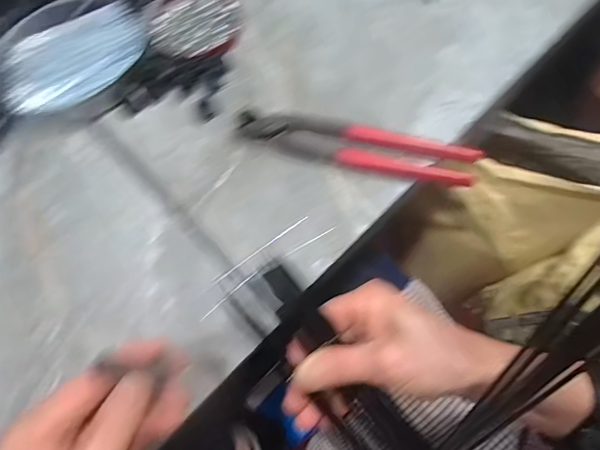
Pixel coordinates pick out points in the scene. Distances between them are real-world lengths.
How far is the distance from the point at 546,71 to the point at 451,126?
0.354 meters

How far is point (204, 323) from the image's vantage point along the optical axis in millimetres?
307

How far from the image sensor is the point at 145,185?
348mm

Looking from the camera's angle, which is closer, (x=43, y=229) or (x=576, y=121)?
(x=43, y=229)

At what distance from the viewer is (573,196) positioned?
1.607 feet

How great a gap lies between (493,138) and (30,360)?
0.562m

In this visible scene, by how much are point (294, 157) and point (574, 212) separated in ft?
1.241

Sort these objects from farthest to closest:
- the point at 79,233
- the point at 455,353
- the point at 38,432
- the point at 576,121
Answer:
the point at 576,121 → the point at 79,233 → the point at 455,353 → the point at 38,432

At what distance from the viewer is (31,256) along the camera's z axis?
32.8 centimetres

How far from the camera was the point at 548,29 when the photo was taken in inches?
14.53

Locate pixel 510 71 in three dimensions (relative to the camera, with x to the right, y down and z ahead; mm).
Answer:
(190, -138, 370)

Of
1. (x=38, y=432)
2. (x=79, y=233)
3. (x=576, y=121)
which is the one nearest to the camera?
(x=38, y=432)

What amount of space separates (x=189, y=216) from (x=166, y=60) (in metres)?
0.150

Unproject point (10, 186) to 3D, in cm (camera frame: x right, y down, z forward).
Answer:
(-23.8, -3.2, 34.7)

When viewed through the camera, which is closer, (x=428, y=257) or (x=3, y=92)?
(x=3, y=92)

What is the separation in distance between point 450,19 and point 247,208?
271 millimetres

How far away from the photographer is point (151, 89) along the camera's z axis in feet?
1.221

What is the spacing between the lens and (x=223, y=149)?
0.358m

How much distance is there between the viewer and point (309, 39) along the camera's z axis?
1.308 ft

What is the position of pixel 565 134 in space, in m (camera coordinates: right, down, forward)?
(0.331, -0.113, 0.511)

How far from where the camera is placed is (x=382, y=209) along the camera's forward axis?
332 millimetres

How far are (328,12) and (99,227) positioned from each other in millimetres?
290

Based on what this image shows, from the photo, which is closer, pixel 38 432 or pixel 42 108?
pixel 38 432
